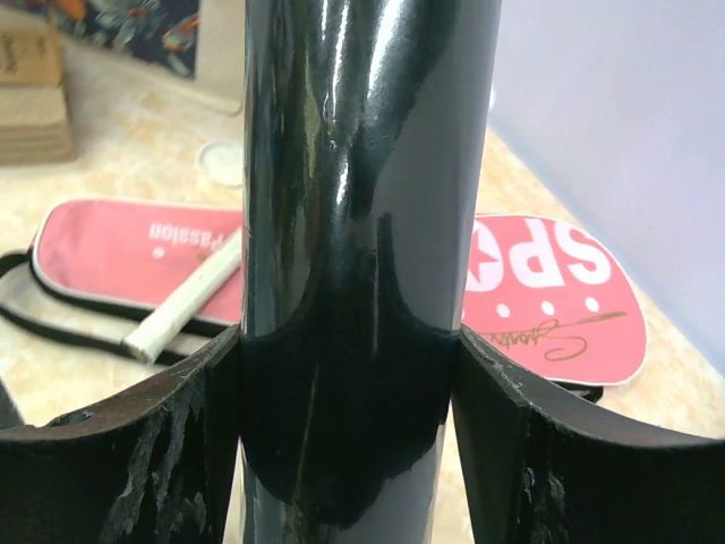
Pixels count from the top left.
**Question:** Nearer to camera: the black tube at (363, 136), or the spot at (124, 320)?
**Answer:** the black tube at (363, 136)

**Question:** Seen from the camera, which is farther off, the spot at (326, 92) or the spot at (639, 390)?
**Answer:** the spot at (639, 390)

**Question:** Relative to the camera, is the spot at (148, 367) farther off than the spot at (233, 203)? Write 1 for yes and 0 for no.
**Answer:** 0

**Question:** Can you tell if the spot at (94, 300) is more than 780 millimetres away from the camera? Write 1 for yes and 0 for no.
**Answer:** 0

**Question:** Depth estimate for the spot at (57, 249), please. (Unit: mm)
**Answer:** approximately 378 millimetres

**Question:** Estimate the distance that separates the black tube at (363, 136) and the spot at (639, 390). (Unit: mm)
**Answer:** approximately 610 millimetres

